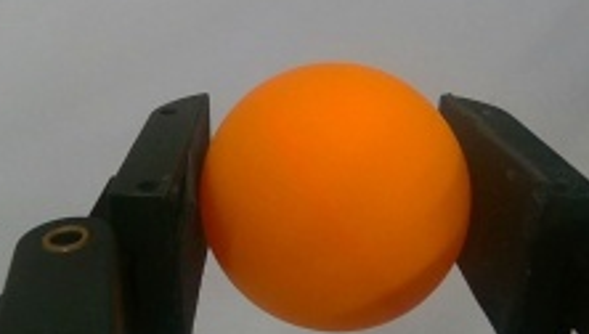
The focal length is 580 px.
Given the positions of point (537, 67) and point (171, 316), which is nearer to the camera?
point (171, 316)

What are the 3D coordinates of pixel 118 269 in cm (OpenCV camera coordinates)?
(-2.1, 1.2, 6.8)

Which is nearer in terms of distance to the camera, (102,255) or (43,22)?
(102,255)

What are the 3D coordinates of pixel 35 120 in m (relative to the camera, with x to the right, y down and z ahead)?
(-0.101, -0.018, 0.218)

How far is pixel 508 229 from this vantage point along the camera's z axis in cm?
8.3

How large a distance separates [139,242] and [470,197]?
2.01 inches

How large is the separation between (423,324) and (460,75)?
0.120 metres

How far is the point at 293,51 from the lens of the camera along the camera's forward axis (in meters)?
0.258

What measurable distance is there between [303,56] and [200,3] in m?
0.056

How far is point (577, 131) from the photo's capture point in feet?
0.855

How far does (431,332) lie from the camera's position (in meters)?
0.200

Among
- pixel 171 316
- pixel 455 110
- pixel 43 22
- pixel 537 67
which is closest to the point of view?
pixel 171 316

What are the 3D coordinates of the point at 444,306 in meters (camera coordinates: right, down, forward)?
(0.052, 0.048, 0.206)

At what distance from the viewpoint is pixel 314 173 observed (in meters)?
0.079

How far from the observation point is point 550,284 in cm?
8.0

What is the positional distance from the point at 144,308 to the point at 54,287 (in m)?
0.018

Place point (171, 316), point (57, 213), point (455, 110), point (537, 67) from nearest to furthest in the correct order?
point (171, 316), point (455, 110), point (57, 213), point (537, 67)

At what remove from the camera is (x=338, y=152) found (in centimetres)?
7.9

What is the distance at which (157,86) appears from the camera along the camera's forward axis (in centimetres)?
23.6

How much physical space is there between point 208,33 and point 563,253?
0.206 metres

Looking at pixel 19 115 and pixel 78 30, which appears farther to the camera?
pixel 78 30

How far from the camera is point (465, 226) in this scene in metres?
0.090
